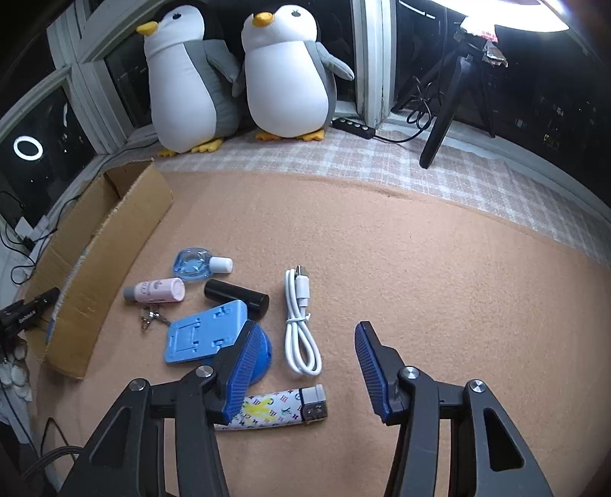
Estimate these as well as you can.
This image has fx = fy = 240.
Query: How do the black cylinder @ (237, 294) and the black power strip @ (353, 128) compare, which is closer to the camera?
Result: the black cylinder
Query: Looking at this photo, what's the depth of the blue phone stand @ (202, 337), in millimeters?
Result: approximately 151 millimeters
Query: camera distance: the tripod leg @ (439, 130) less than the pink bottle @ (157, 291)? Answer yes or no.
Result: no
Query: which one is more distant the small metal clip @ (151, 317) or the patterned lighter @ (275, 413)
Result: the small metal clip
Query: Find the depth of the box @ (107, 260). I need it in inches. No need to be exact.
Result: approximately 7 inches
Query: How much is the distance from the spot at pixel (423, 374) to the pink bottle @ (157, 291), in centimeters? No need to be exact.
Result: approximately 20 centimeters
